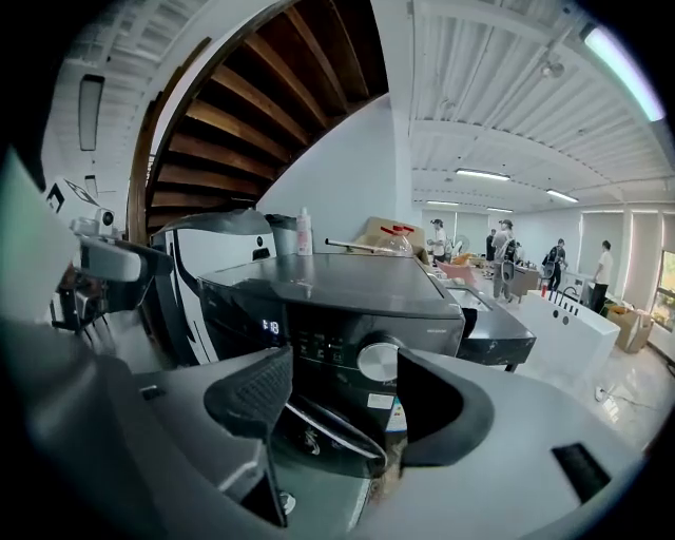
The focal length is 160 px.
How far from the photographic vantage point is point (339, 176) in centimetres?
153.2

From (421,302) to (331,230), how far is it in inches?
62.52

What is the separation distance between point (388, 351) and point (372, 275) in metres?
0.211

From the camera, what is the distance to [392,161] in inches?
54.69

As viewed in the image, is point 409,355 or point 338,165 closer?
point 409,355

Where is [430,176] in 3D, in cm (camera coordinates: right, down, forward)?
(239.8, -252.1, 352.2)

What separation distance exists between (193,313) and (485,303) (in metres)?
1.669

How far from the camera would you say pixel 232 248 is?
2.041 ft

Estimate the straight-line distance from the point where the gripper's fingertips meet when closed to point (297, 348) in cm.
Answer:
15.9

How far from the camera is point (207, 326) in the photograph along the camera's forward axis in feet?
1.247

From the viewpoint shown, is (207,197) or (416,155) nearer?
(207,197)

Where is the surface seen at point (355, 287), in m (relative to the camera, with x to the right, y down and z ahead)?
(0.030, 0.028, 0.291)

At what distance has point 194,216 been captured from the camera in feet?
1.837

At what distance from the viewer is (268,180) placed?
1661mm

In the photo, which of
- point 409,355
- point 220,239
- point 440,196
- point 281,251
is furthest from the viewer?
point 440,196

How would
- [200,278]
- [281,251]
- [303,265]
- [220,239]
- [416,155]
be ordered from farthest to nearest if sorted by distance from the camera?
1. [416,155]
2. [281,251]
3. [220,239]
4. [303,265]
5. [200,278]

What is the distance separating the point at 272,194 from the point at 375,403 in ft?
6.901

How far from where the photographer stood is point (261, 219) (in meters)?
0.813

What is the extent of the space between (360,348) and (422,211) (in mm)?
6791

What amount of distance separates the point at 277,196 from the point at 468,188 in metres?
5.407

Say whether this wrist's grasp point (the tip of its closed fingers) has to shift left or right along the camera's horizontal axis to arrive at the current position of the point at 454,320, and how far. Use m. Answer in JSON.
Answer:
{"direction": "right", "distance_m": 0.150}

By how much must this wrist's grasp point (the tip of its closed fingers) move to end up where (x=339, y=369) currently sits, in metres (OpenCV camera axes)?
(0.006, 0.096, 0.115)

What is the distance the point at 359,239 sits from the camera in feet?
4.408

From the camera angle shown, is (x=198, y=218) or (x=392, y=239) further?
(x=392, y=239)

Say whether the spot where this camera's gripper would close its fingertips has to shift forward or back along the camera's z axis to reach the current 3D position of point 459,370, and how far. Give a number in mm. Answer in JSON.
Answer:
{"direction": "back", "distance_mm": 51}

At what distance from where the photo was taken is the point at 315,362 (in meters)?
0.231

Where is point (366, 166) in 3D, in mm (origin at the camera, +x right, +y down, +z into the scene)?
(272, -1083, 1448)
